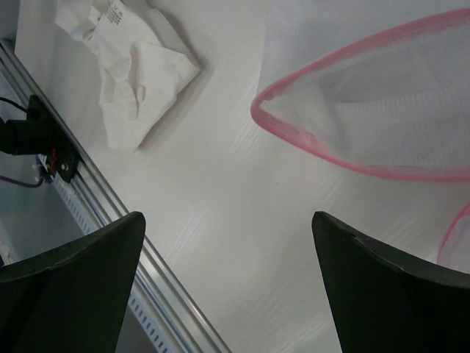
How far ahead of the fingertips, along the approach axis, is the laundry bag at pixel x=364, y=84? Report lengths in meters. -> 0.108
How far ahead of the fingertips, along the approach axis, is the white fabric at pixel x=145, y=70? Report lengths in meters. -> 0.224
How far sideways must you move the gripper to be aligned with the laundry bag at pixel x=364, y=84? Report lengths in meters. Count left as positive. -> -0.100
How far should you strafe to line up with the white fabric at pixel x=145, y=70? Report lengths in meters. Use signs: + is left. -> +0.097
